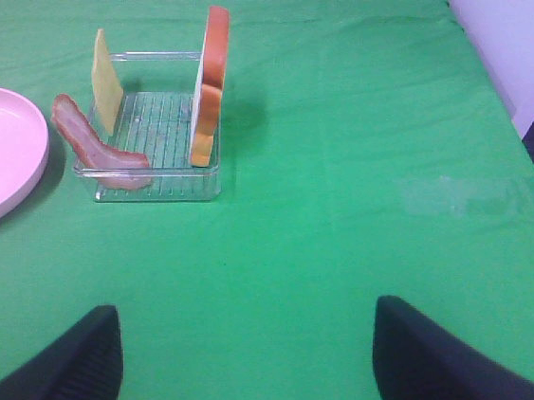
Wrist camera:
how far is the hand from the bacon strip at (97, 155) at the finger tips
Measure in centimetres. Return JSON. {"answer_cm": 36.5}
